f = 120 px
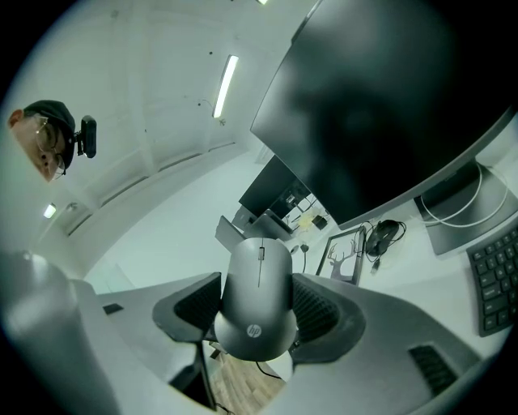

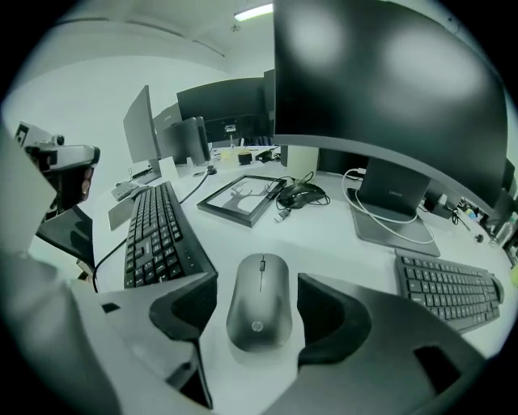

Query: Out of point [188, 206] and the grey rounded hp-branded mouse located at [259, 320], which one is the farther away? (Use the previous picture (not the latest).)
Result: point [188, 206]
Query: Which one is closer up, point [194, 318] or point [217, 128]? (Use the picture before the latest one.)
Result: point [194, 318]
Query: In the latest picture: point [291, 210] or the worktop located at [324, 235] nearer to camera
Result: the worktop located at [324, 235]
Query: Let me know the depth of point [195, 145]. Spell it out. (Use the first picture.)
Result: nine feet
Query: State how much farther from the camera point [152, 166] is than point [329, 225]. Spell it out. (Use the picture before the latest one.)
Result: five feet
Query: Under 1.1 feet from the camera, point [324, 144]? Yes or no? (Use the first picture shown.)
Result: yes
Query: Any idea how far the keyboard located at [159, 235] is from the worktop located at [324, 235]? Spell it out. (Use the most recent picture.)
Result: one foot
